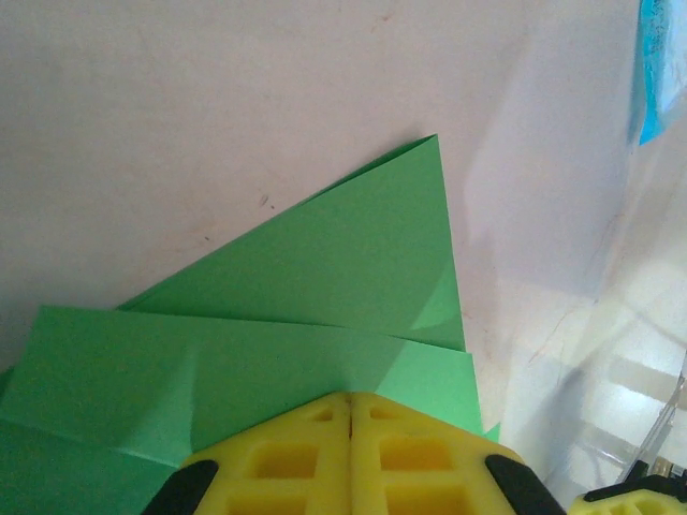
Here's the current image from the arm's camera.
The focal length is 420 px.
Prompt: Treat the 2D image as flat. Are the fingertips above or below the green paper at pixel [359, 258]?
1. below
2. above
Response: 1

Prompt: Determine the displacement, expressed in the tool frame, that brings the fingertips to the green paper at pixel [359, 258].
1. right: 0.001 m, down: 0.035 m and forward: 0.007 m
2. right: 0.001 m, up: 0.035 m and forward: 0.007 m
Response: 2

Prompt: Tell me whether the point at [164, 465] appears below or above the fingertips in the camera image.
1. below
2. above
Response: 1

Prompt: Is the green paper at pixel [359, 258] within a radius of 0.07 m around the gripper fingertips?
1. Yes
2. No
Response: 1

